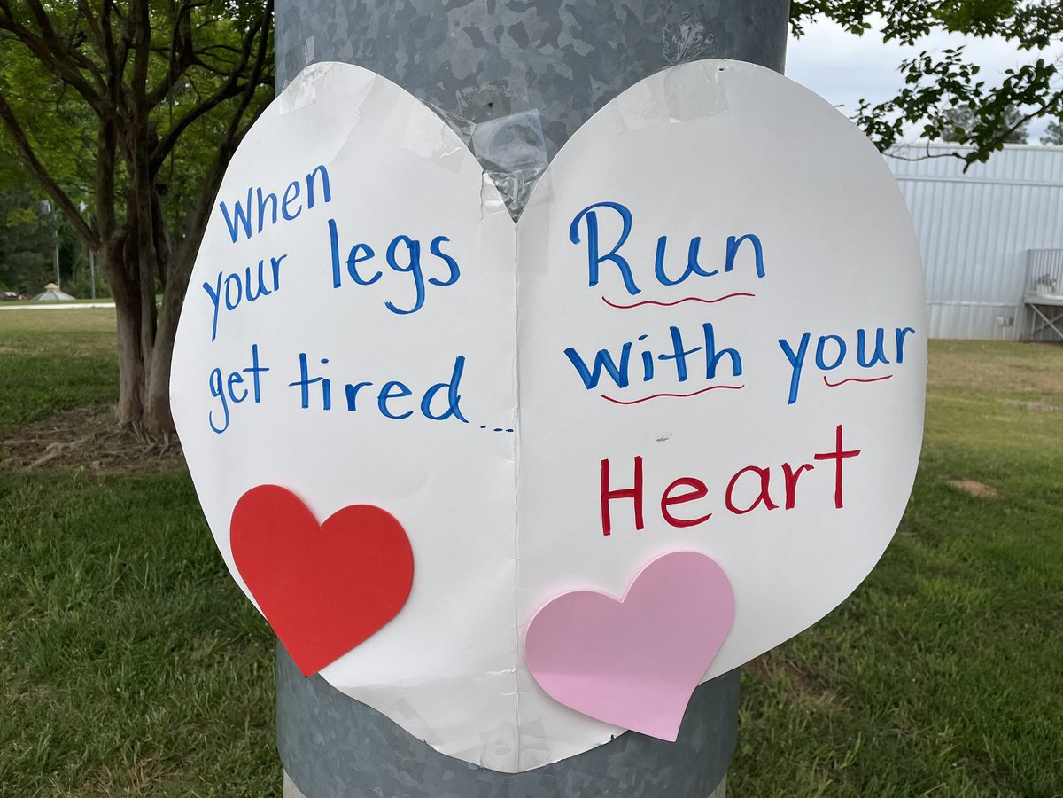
| the red paper heart @ 320,570 distance from viewpoint (cm) | 81.9 |
| depth to the pink paper heart @ 634,645 (cm) | 80.5 |
| the heart-shaped paper sign @ 560,369 depth from viewpoint (cm) | 75.8 |
